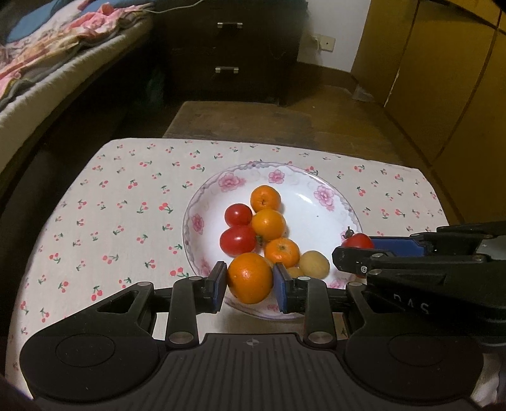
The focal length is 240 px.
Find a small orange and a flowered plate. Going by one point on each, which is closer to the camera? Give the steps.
Small orange: at (281, 250), depth ≈ 22.2 cm
Flowered plate: at (315, 210), depth ≈ 28.1 cm
Compare the depths: 22.2 < 28.1
Closer to the camera: small orange
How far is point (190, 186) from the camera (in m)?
0.301
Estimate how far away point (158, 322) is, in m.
0.193
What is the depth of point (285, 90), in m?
0.929
